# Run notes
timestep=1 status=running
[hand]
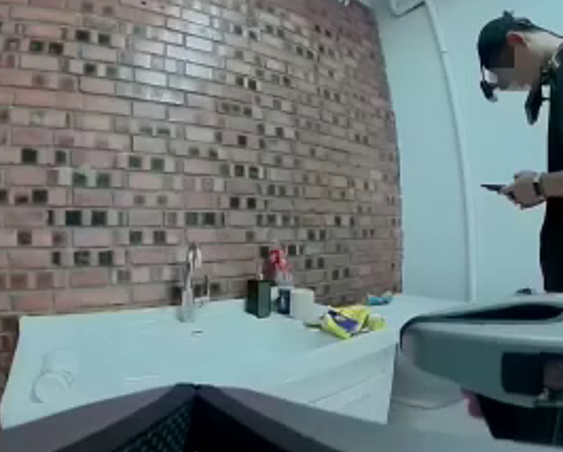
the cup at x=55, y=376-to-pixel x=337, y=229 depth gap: 112.1 cm
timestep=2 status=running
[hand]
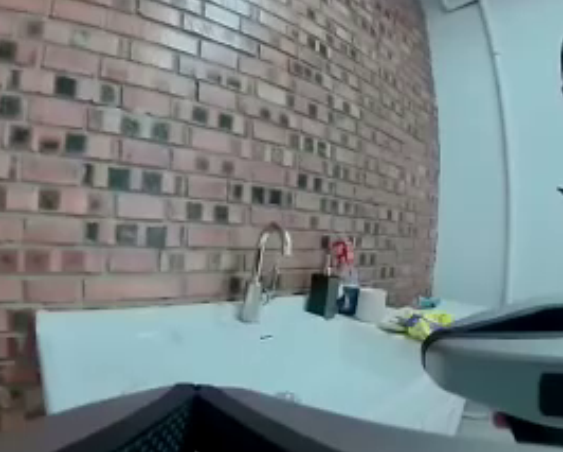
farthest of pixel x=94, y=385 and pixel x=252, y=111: pixel x=252, y=111
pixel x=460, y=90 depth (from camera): 174.9 cm
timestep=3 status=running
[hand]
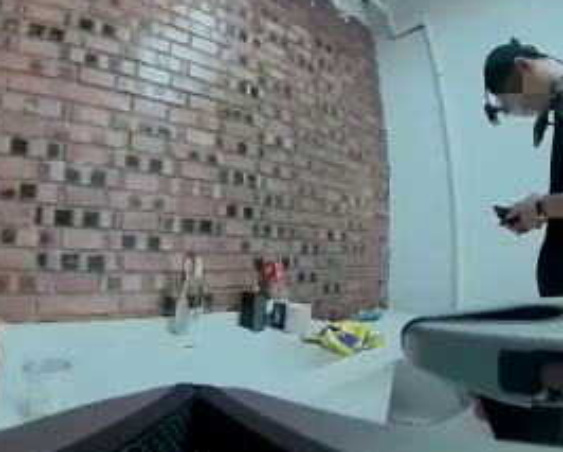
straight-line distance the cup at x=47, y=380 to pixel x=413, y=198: 190.0 cm
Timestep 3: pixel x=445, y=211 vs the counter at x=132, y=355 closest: the counter at x=132, y=355
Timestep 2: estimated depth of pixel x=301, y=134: 100.4 cm
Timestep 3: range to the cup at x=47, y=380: 34.4 cm
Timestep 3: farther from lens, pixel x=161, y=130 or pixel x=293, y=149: pixel x=293, y=149
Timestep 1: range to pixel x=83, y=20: 81.2 cm
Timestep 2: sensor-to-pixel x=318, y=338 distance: 81.7 cm
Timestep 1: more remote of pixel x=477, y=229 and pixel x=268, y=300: pixel x=477, y=229
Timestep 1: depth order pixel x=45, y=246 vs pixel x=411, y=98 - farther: pixel x=411, y=98
